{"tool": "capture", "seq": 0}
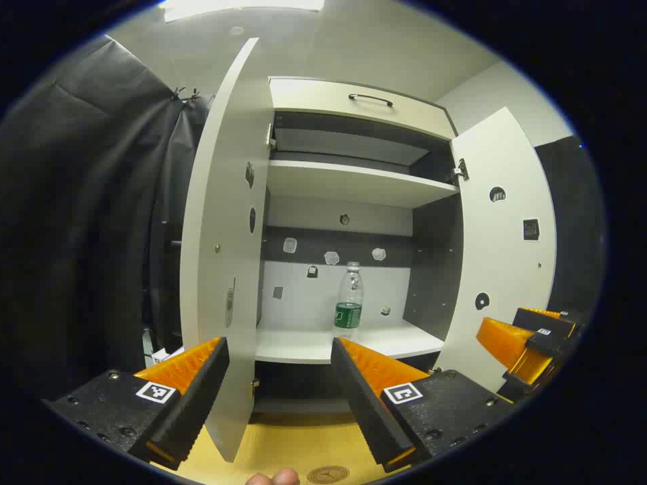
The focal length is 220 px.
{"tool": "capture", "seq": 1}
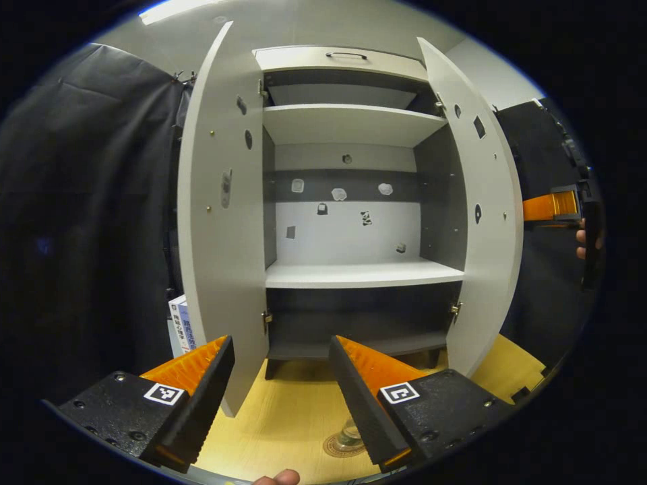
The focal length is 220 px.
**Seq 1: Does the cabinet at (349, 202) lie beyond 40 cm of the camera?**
Yes

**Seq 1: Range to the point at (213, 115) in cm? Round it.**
Roughly 18 cm

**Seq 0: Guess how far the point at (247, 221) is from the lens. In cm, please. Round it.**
Roughly 26 cm

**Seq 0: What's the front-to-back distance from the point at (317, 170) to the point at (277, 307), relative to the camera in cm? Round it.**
Roughly 18 cm

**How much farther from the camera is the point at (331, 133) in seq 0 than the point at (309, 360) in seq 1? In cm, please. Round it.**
13 cm

